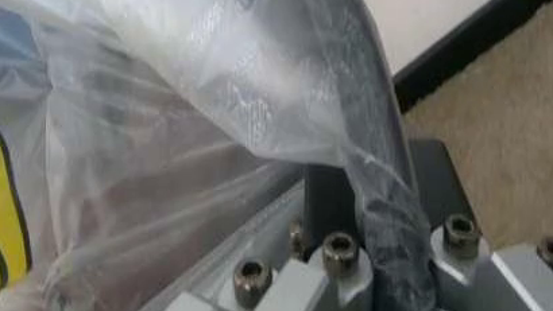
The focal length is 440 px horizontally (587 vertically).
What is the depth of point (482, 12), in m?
0.550
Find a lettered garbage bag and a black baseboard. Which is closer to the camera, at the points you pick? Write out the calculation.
Lettered garbage bag: pixel (34, 4), depth ≈ 11.7 cm
Black baseboard: pixel (511, 10), depth ≈ 55.9 cm
Depths: 11.7 < 55.9
Answer: lettered garbage bag
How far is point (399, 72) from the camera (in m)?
0.556
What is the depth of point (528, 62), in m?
0.542
